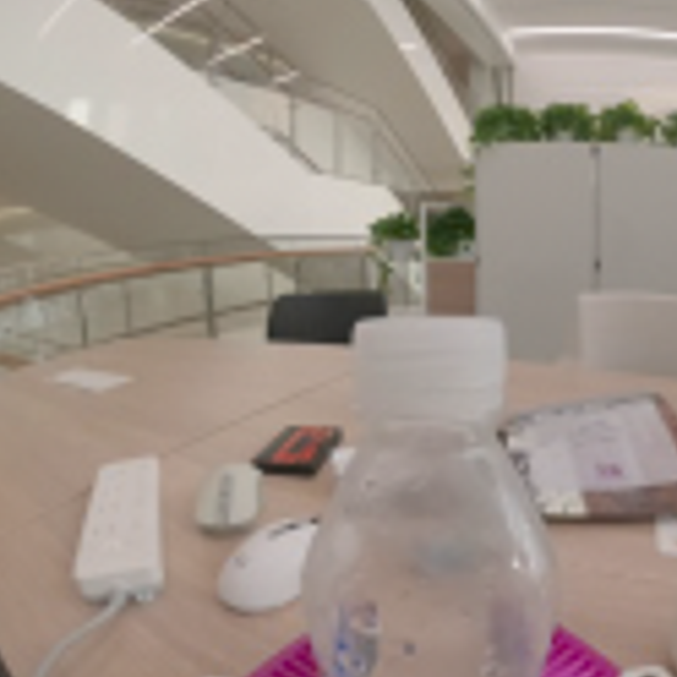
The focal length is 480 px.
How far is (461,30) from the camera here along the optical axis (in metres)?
5.789

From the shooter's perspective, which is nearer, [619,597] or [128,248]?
[619,597]

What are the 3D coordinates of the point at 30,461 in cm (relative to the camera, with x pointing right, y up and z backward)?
(-50.2, -15.9, -61.6)

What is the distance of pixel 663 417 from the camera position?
1.529 ft

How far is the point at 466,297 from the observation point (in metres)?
3.097

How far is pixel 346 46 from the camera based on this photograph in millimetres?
4814

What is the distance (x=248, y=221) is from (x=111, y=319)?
1332 millimetres

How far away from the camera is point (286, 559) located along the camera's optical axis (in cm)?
31.6

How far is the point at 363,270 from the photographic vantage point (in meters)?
5.661

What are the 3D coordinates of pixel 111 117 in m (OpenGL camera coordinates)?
(-1.527, 1.477, -2.551)

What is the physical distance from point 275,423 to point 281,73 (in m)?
4.746

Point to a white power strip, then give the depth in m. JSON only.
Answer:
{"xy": [117, 526], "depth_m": 0.372}

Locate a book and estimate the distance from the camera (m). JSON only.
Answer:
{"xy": [614, 461], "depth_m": 0.431}

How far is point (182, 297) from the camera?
3704mm

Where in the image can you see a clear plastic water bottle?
(428, 581)

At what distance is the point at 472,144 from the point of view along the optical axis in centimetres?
286.4

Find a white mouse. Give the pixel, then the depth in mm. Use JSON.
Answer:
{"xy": [264, 565], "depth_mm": 309}

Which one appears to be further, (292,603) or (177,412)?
(177,412)

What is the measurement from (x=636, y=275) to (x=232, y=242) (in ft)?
10.138

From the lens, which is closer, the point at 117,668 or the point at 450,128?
the point at 117,668

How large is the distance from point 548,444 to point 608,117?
287.2 cm

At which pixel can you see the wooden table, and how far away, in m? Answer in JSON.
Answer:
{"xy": [150, 428], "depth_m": 0.722}
